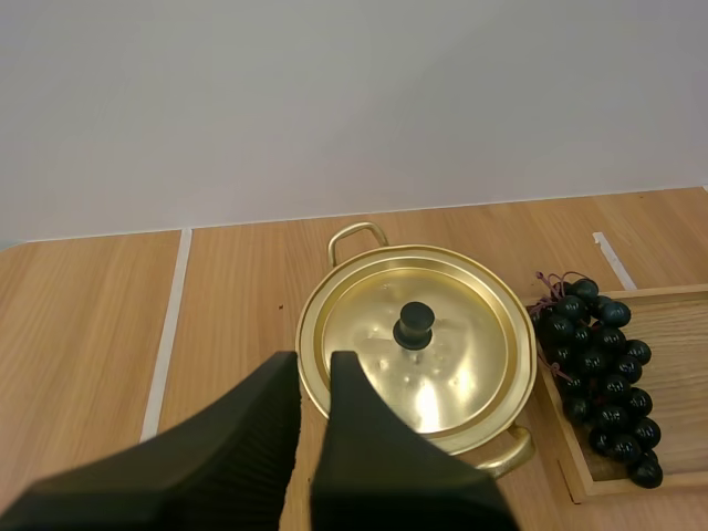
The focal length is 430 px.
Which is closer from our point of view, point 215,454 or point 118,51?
point 215,454

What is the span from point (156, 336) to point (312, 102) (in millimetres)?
260

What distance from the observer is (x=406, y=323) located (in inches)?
11.36

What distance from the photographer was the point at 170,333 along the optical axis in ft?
1.323

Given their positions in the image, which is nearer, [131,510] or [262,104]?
[131,510]

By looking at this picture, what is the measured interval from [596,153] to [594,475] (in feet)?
1.058

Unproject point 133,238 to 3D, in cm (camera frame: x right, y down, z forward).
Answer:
(-25.4, -2.3, 48.1)

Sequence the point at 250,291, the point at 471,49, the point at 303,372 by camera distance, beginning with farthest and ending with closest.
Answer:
the point at 250,291 → the point at 471,49 → the point at 303,372

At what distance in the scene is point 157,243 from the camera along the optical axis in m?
0.476

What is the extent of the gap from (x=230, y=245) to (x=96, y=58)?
0.685 ft

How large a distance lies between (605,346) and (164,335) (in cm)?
37.9

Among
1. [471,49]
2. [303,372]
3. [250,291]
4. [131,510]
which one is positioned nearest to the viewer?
[131,510]

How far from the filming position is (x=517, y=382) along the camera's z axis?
0.942ft

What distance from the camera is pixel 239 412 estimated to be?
82 mm

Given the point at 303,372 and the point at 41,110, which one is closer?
the point at 303,372

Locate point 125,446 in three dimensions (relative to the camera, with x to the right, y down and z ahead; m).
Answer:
(-0.185, 0.149, 0.339)

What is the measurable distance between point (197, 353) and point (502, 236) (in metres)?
0.333

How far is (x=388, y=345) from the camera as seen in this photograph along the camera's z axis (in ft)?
0.999

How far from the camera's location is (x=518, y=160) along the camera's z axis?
0.459m

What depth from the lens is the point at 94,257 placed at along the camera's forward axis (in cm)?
46.6

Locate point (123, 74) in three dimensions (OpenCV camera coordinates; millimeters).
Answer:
(-191, -149, 346)

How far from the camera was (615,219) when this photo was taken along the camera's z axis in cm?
48.4

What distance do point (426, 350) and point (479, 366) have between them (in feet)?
0.123
